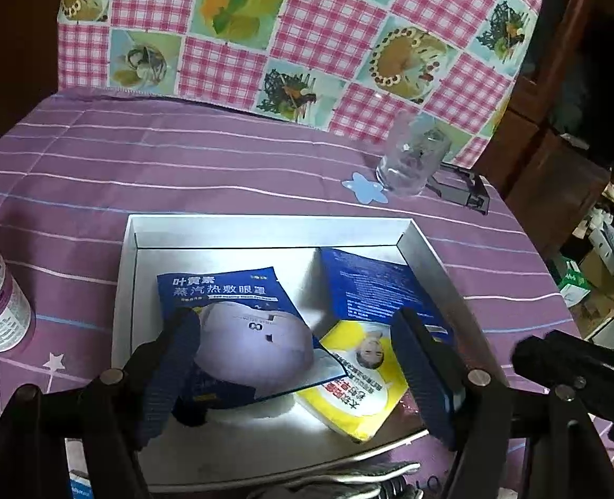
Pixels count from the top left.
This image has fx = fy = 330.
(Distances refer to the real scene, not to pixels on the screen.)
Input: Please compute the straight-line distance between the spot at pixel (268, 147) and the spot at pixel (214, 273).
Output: 8.8 inches.
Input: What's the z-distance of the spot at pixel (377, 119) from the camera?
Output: 19.0 inches.
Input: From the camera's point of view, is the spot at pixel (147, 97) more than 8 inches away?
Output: Yes.
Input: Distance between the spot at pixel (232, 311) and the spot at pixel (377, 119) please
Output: 16.6 inches.
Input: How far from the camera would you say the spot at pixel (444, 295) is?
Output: 10.9 inches.
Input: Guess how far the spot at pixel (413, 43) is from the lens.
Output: 14.1 inches.
